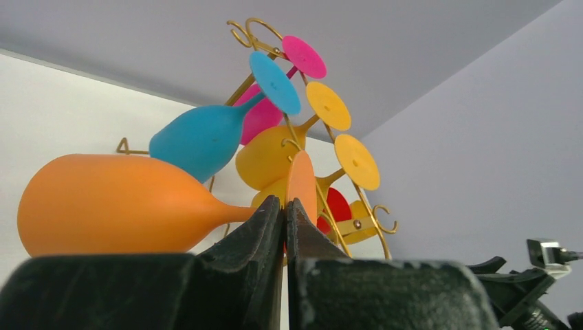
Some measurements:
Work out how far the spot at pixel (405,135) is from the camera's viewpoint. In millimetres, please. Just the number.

1005

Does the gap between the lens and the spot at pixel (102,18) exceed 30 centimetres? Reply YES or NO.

YES

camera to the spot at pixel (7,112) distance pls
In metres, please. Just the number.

0.439

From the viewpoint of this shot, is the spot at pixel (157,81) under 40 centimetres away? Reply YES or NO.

NO

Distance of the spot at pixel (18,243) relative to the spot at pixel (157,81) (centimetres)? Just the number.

40.0

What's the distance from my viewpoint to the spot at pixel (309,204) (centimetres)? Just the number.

17.7

